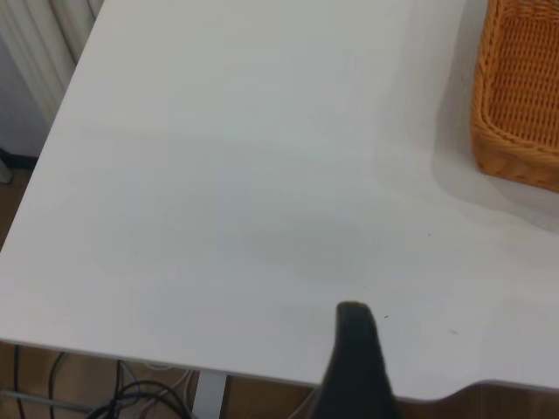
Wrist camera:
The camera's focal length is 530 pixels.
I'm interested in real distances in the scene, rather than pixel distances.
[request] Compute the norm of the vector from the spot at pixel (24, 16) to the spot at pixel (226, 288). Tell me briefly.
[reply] The distance is about 21.7 inches.
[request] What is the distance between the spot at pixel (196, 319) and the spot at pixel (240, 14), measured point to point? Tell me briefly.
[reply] Just about 14.8 inches.
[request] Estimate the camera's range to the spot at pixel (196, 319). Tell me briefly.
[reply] The camera is 18.8 inches from the spot at pixel (196, 319).
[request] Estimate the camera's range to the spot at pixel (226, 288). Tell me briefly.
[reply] It's 19.3 inches away.
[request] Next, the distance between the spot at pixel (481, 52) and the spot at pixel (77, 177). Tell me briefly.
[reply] About 16.3 inches apart.
